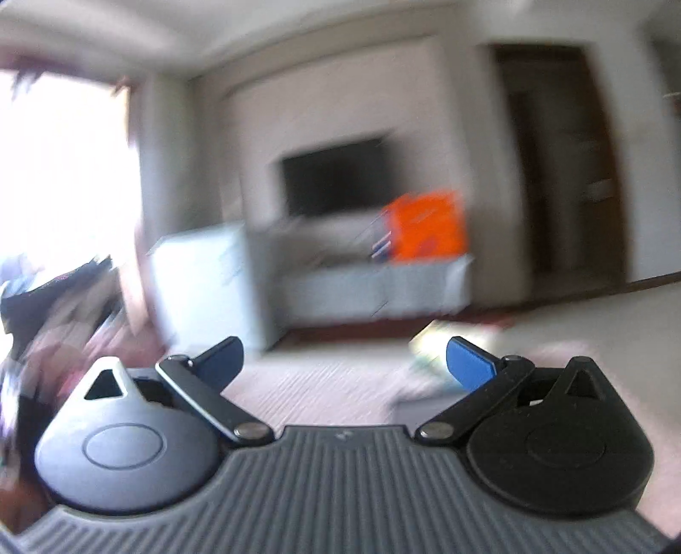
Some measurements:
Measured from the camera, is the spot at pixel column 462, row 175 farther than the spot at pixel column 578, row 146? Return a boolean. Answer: false
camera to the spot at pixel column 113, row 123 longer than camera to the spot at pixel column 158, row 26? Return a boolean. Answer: true
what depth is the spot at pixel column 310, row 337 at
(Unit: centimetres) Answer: 212
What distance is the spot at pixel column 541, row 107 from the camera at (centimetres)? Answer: 269
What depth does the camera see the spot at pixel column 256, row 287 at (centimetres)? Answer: 203
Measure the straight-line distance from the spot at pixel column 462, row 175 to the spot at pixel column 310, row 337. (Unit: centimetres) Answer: 154
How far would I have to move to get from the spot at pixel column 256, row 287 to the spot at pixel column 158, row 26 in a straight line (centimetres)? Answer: 224
